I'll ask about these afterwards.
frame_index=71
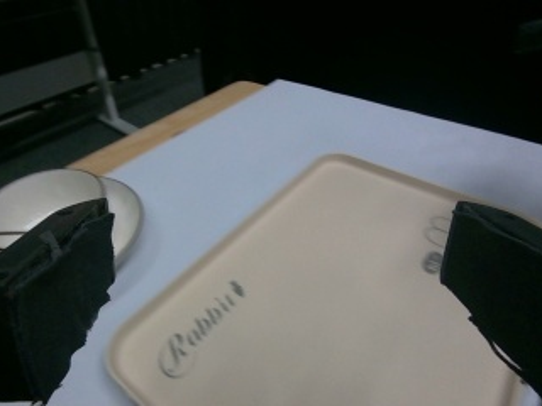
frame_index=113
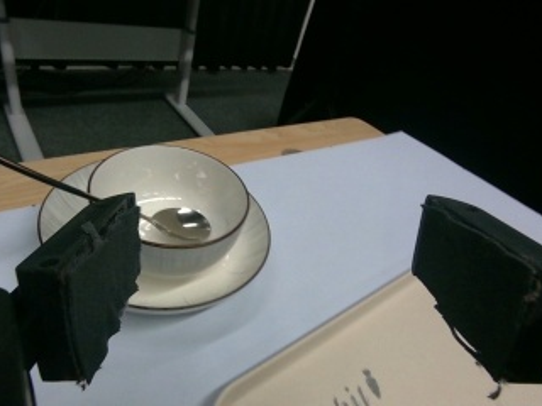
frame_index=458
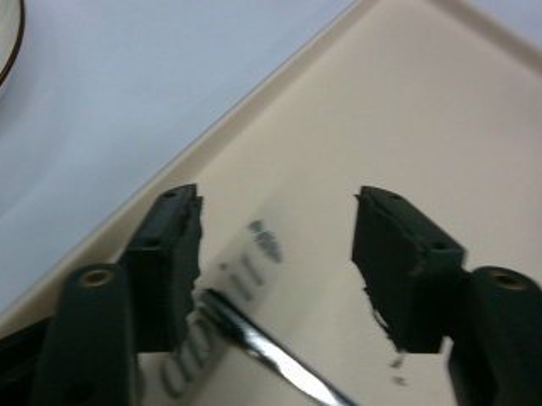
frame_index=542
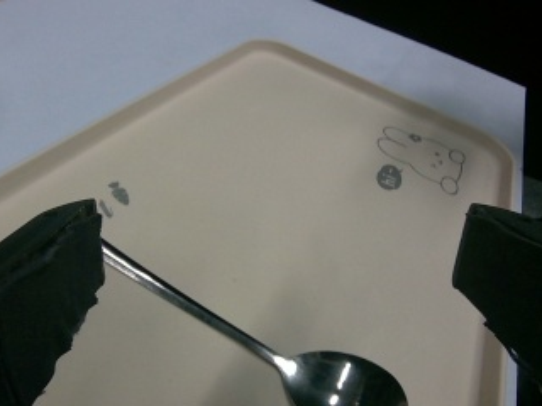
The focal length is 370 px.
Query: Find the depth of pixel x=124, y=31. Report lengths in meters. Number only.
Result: 0.354
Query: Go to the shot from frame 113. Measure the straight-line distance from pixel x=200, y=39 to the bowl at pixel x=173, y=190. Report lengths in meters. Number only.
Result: 2.232
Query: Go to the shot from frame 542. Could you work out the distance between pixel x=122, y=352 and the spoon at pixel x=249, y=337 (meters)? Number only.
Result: 0.057
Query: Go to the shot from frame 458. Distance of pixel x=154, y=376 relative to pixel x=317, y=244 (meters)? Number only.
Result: 0.082
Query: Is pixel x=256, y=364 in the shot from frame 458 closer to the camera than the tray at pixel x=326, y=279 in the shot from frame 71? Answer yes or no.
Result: yes
